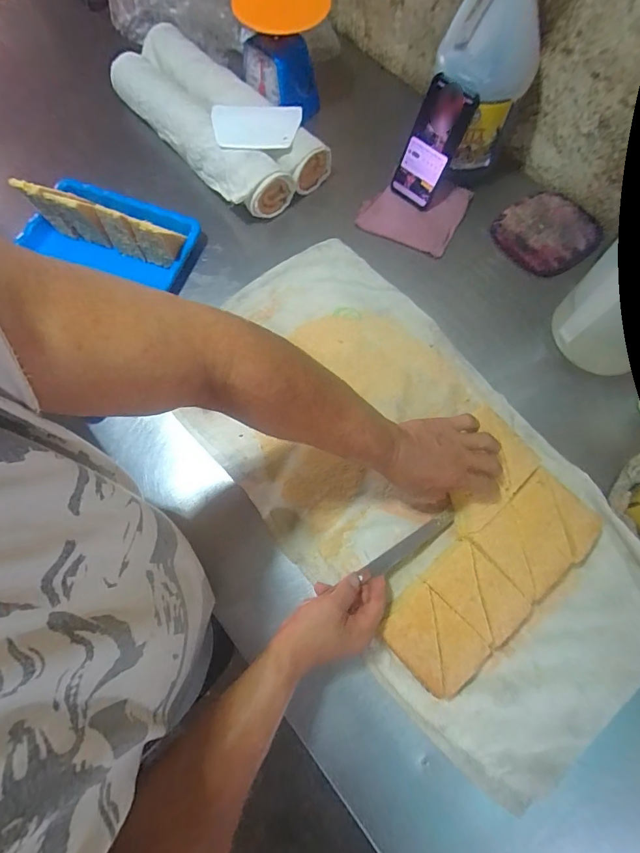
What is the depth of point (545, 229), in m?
0.666
